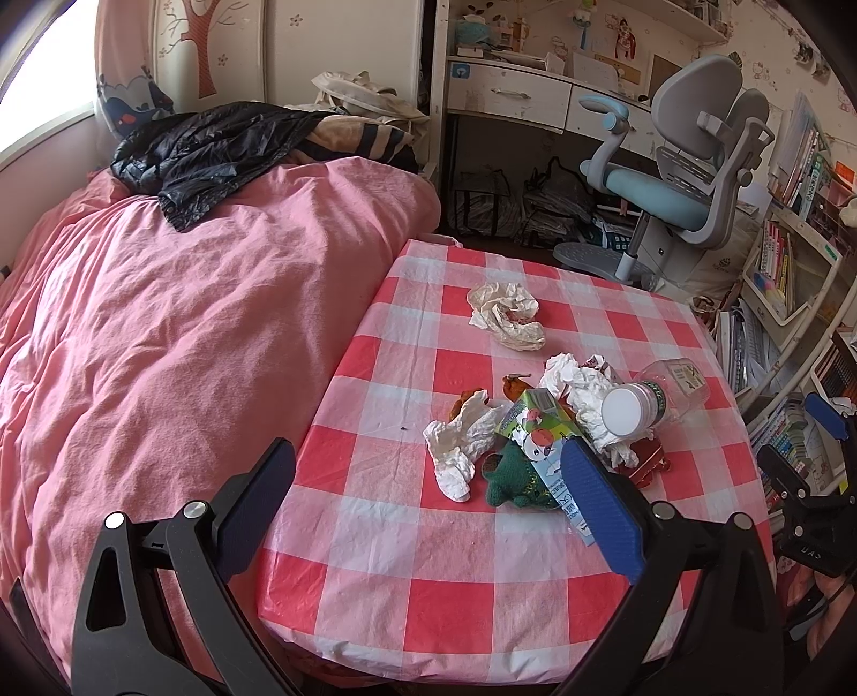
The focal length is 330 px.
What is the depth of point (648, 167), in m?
0.969
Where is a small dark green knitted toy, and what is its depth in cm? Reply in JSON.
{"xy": [516, 482], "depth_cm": 21.1}
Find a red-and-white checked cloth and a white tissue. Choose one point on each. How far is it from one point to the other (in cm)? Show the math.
Red-and-white checked cloth: pixel (388, 579), depth ~ 17.6 cm
White tissue: pixel (456, 443), depth ~ 24.7 cm
Gap in the image plane ~ 9.1 cm
Depth gap = 24.7 - 17.6 = 7.1 cm
Total distance = sqrt(gap in the image plane**2 + depth gap**2) = sqrt(9.1**2 + 7.1**2) = 11.5 cm
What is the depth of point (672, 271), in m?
0.876
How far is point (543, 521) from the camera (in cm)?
21.2
